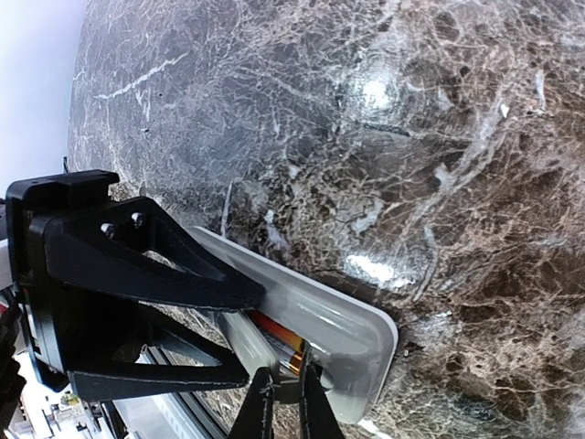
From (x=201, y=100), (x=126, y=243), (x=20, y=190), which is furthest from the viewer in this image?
(x=201, y=100)

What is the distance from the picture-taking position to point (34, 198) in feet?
0.30

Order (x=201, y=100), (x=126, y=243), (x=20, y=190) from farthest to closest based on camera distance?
(x=201, y=100)
(x=126, y=243)
(x=20, y=190)

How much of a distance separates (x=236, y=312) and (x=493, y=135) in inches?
4.07

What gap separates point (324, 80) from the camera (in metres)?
0.11

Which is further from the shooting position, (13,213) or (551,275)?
(13,213)

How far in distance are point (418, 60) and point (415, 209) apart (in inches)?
1.90

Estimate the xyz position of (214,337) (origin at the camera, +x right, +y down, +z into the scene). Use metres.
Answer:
(-0.045, 0.075, 0.188)

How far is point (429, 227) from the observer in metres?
0.09

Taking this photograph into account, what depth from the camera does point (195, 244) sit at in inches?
5.10

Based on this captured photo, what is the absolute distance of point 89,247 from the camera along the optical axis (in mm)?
88

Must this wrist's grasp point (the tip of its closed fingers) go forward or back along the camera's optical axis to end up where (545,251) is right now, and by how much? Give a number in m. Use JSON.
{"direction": "back", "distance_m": 0.028}

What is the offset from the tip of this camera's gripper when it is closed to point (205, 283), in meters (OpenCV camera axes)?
(-0.028, -0.030, 0.012)

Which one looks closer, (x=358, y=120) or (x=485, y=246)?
(x=485, y=246)

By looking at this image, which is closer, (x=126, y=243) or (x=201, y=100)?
(x=126, y=243)

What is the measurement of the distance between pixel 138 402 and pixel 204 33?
48.3 centimetres

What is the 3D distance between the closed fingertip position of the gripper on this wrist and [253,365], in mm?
17

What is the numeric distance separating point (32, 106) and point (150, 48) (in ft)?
1.72

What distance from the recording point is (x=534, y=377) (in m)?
0.07

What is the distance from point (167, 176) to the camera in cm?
20.5

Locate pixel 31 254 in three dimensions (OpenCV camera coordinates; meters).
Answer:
(-0.091, 0.012, 0.087)

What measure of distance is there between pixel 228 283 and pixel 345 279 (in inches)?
1.72

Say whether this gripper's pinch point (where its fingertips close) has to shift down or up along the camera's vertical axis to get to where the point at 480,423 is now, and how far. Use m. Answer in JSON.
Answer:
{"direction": "down", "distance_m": 0.020}

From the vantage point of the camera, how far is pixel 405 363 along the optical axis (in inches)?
3.94

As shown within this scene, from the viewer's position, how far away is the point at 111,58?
0.30 meters

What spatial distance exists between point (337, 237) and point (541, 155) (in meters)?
0.08

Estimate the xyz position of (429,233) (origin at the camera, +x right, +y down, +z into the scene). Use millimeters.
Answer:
(45, 4, 91)
